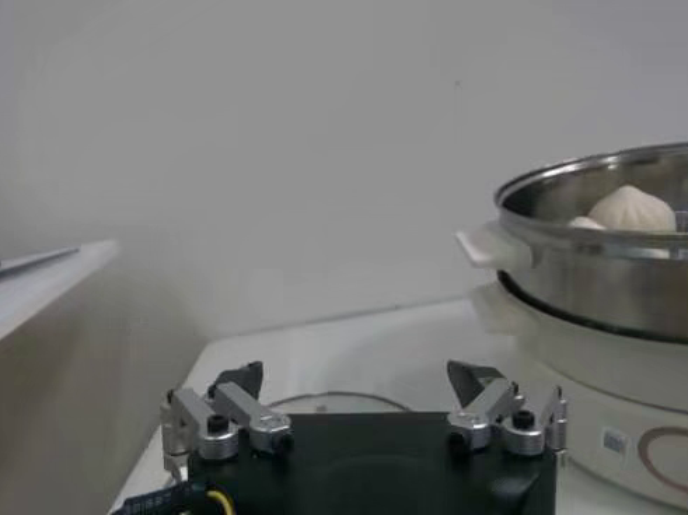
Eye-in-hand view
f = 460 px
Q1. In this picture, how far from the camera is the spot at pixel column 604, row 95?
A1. 64.8 centimeters

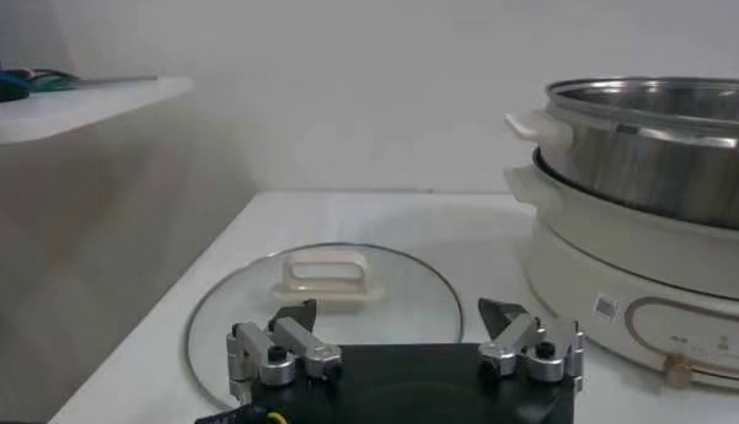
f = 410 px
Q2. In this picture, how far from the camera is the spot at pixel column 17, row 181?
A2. 79.4 centimeters

